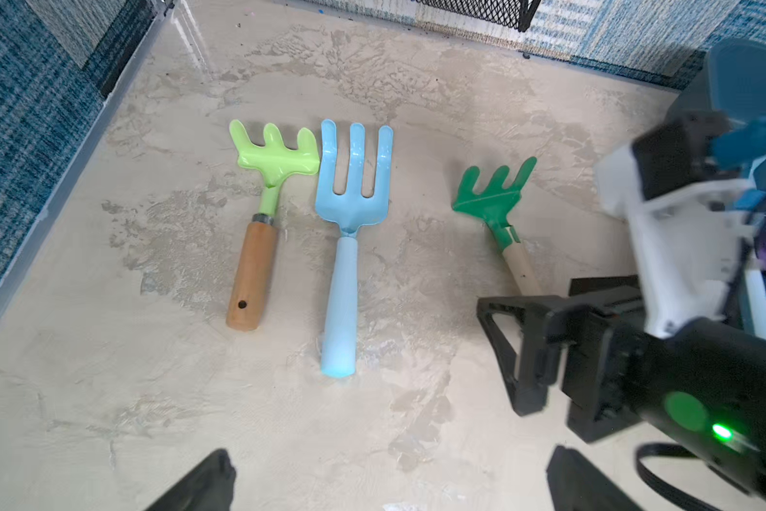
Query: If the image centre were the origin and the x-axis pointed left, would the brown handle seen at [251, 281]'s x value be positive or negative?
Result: positive
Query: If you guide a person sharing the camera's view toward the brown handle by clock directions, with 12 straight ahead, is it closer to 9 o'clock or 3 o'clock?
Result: 9 o'clock
